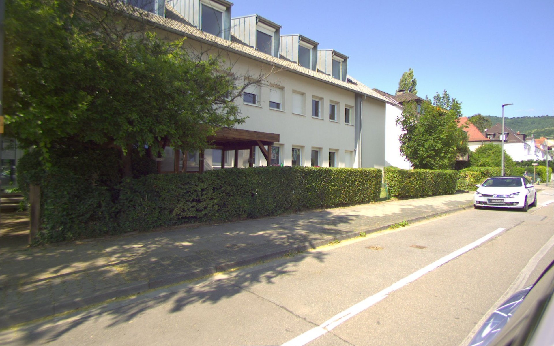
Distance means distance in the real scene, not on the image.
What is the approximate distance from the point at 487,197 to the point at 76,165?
14462 mm

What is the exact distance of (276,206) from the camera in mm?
9032

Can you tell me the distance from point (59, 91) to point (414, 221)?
9431 millimetres

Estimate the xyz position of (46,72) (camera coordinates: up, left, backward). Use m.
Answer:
(1.41, 3.43, -4.33)

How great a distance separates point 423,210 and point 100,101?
10.6m

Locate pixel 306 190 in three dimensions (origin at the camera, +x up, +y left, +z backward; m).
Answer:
(-0.68, -1.16, -9.88)

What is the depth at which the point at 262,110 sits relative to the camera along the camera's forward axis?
14.7m

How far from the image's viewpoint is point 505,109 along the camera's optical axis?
19.4 meters

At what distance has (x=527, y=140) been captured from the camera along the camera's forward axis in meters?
68.8

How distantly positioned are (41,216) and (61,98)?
2.29 m

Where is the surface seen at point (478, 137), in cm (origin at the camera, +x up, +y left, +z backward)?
(571, -3827, -5336)

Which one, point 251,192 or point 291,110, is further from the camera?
point 291,110

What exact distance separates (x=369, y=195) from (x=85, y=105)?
1074cm

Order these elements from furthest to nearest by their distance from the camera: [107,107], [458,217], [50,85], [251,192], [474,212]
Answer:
[474,212] → [458,217] → [251,192] → [107,107] → [50,85]

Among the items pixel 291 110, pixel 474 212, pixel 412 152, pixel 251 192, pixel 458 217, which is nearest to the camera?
pixel 251 192

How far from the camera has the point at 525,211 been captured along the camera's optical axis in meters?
11.1

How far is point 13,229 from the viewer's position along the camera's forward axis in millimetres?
6472

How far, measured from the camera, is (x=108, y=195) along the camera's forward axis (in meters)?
7.31

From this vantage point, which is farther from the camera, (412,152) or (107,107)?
(412,152)

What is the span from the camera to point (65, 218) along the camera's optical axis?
5.49 metres

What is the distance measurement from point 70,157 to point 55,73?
2.96m

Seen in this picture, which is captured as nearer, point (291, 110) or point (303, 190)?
point (303, 190)

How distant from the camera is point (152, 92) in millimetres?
5480
